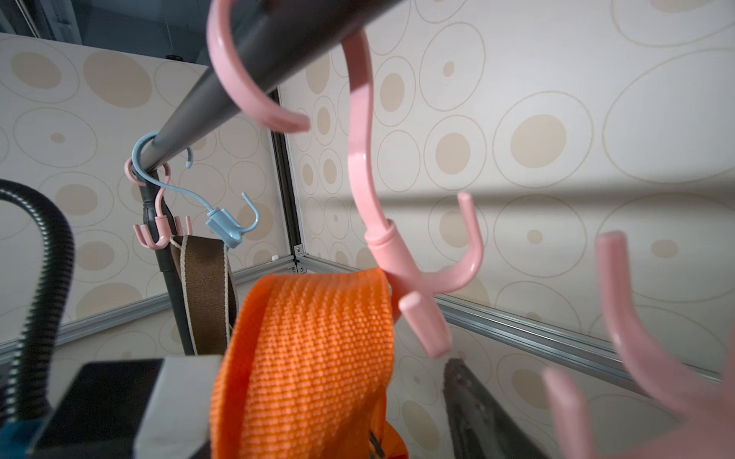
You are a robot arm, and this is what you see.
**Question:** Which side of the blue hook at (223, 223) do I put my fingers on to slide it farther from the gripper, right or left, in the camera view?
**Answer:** Right

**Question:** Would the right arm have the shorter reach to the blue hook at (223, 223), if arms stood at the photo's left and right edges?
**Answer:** No

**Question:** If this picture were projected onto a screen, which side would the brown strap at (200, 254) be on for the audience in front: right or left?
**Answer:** Left

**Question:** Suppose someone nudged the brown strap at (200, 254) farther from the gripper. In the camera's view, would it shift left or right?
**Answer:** Left

